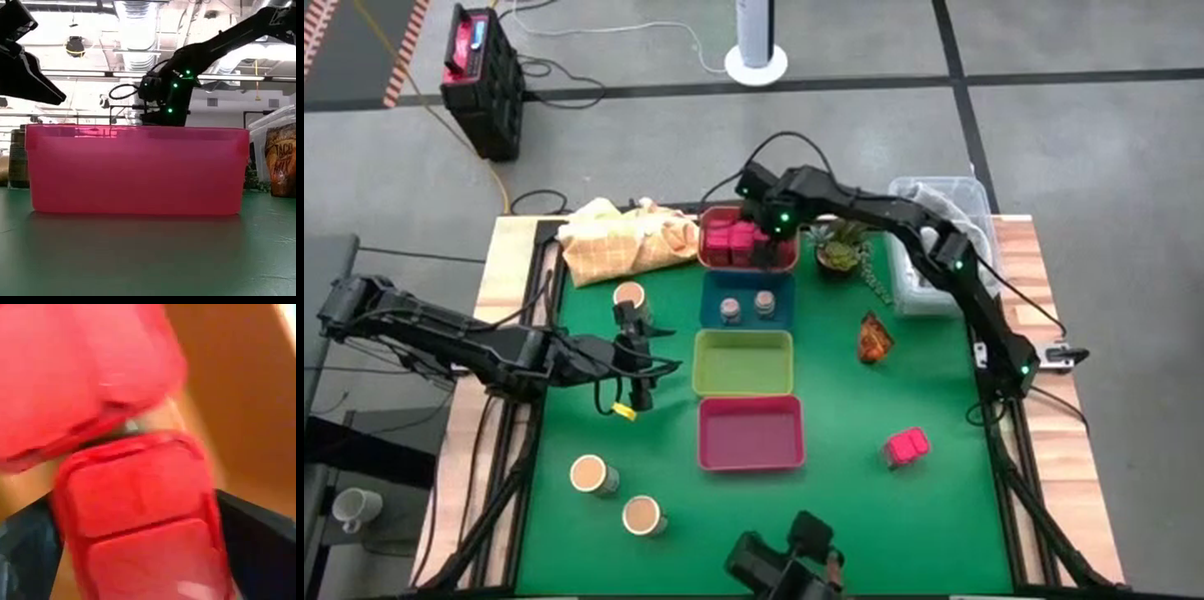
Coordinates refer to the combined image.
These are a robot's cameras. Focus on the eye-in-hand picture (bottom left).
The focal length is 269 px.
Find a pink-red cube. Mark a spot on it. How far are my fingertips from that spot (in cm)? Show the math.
Where the fingertips would meet: pixel (142, 499), depth: about 10.9 cm
Pink-red cube: pixel (136, 522), depth: about 7.4 cm
Ahead = object depth - fingertip depth = 7.4 - 10.9 = -3.5 cm
Right of the fingertips: about -0.5 cm
Down from the fingertips: about 0.0 cm
Straight-line distance = sqrt(ahead^2 + right^2 + down^2) = sqrt((-3.5)^2 + (-0.5)^2 + 0.0^2) = 3.5 cm
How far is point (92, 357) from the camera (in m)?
0.068
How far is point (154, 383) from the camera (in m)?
0.070
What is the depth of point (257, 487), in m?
0.129
